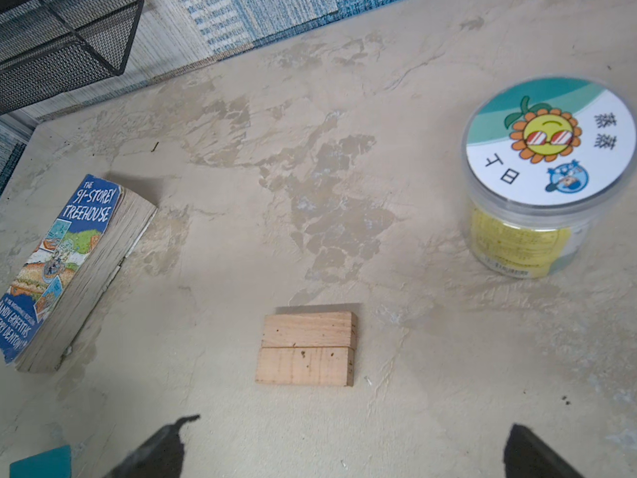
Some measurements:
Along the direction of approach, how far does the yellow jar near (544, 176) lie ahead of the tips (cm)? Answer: approx. 9.9 centimetres
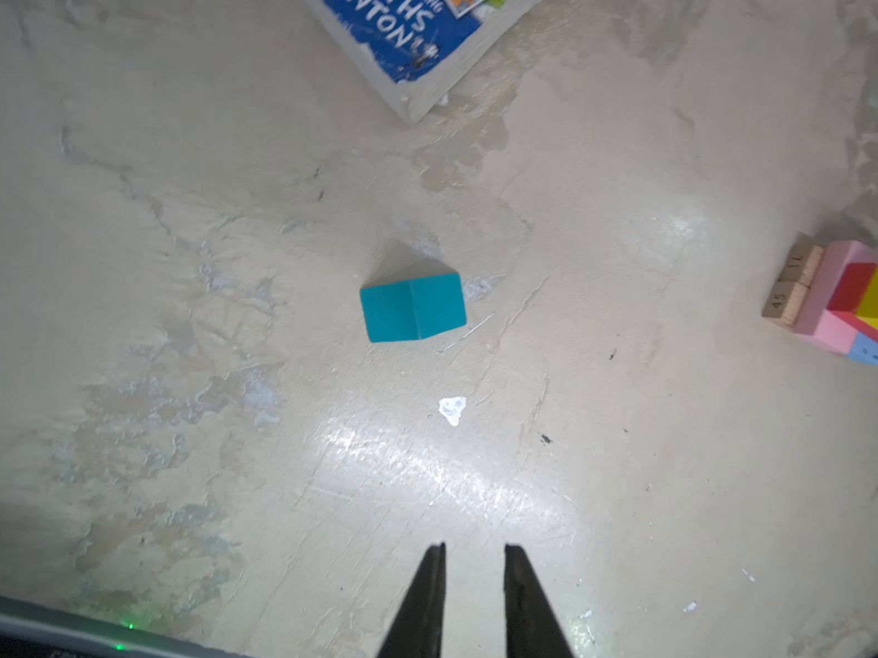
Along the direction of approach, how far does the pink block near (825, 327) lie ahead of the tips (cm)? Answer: approx. 13.7 centimetres
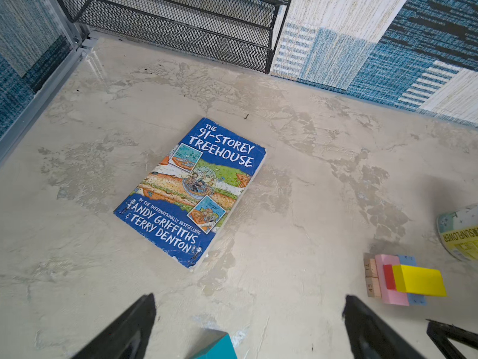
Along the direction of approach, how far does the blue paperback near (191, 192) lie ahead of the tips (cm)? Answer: approx. 18.4 centimetres
